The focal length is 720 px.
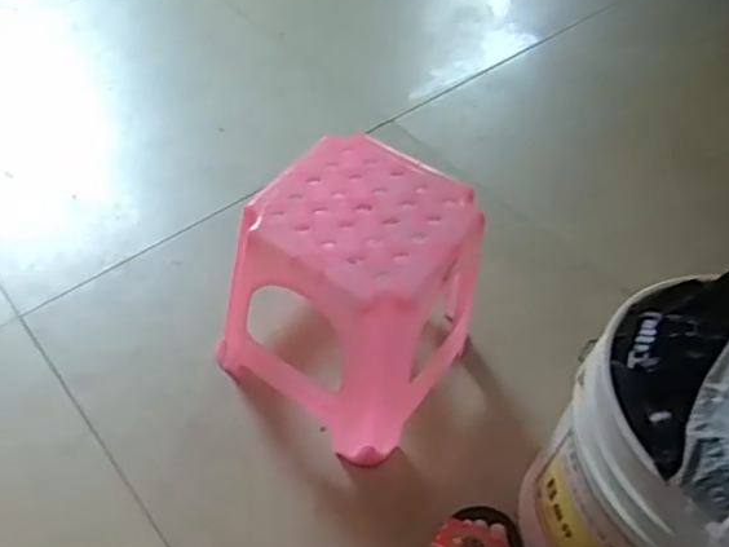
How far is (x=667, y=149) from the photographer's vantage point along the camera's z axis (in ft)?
4.73

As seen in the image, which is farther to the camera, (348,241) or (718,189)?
(718,189)

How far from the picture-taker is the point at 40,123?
1354 mm

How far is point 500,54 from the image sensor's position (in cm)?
160.4

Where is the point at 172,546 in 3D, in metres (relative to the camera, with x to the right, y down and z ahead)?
(-0.239, 0.338, 0.888)

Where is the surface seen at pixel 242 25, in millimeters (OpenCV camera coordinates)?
(-286, -581, 1646)

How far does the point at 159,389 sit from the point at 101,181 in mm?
453

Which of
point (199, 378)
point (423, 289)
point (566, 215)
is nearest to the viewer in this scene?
point (423, 289)

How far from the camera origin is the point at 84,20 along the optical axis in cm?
159.5

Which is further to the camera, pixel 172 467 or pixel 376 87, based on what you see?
pixel 376 87

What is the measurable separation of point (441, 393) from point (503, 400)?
0.278ft

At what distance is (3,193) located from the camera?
1.21 metres

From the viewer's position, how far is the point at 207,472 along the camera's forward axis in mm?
951

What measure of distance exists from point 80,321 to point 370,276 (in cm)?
50.8

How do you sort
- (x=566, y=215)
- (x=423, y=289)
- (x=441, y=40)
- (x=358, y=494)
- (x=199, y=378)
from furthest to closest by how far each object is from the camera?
(x=441, y=40) > (x=566, y=215) > (x=199, y=378) > (x=358, y=494) > (x=423, y=289)

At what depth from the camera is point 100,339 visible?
3.477ft

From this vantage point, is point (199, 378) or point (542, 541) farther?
point (199, 378)

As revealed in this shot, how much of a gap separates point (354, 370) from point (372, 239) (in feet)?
0.52

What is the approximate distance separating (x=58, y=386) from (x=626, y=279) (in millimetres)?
910

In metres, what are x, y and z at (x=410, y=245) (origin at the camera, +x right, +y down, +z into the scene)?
(0.050, -0.034, 0.861)

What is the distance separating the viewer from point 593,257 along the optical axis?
4.392 ft

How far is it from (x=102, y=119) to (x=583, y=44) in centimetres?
111.0

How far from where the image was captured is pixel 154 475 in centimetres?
94.0
